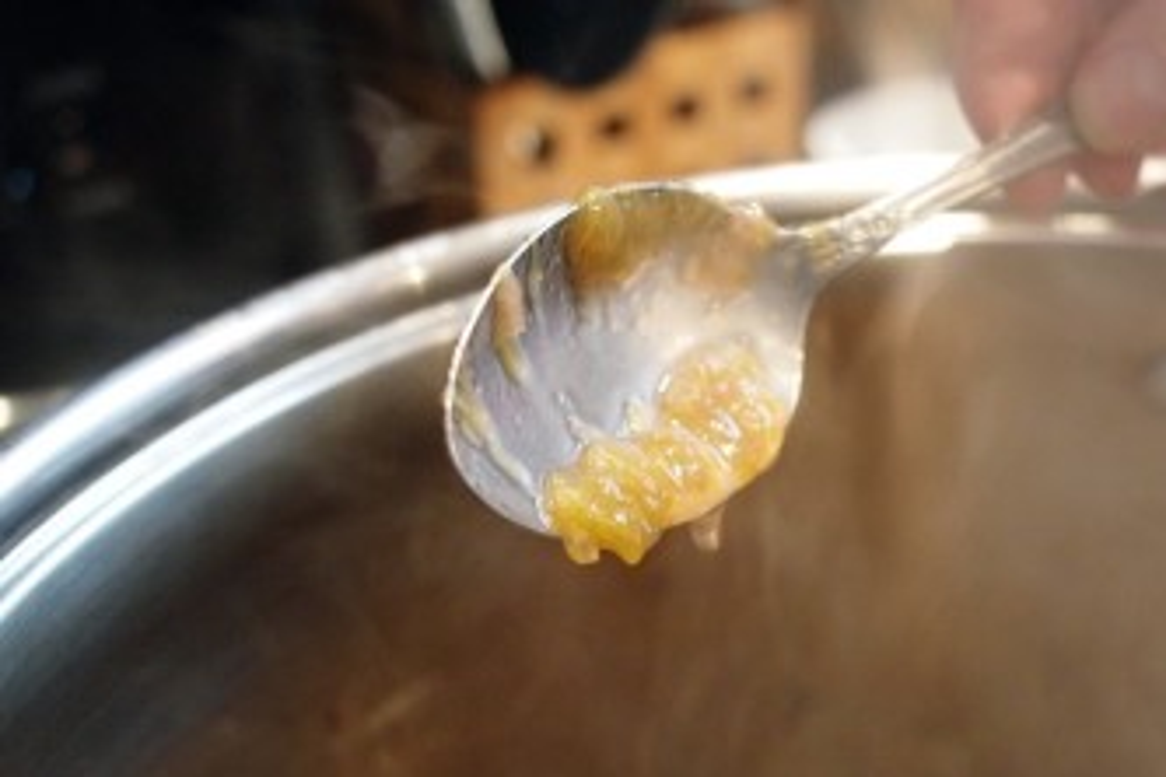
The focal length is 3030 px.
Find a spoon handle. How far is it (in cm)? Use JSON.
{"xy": [936, 194], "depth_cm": 43.0}
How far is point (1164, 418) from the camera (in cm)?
48.5
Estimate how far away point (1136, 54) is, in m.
0.437
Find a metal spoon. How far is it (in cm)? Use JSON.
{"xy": [656, 316], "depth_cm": 42.4}
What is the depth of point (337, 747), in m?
0.464
